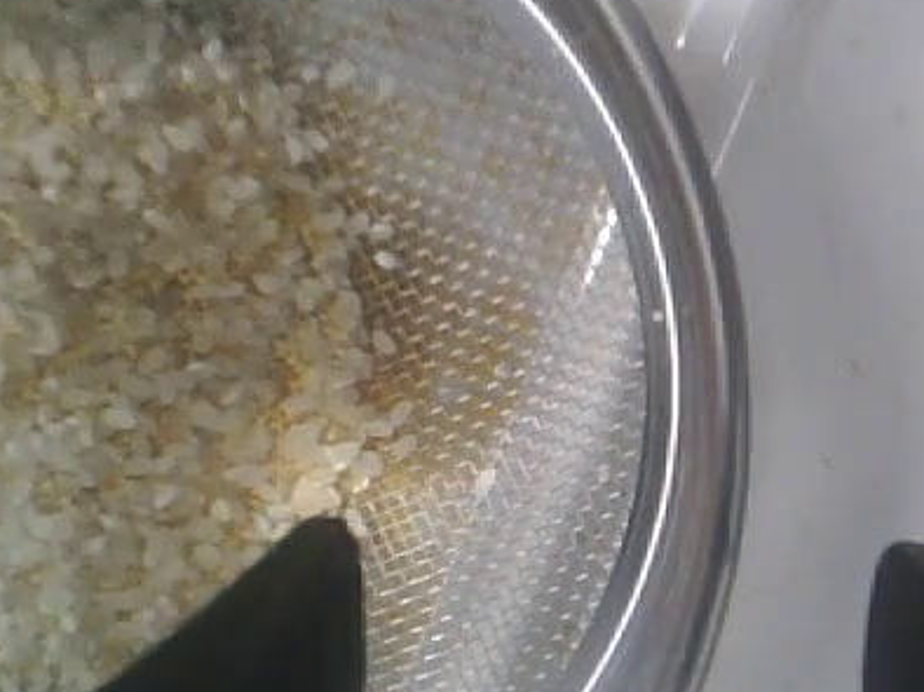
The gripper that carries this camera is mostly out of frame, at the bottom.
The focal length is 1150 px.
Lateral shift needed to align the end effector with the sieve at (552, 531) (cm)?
1.2 centimetres to the left, roughly.

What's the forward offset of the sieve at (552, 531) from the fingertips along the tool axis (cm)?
Still 8.1 centimetres.

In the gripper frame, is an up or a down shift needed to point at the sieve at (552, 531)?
It's down in the gripper's frame.

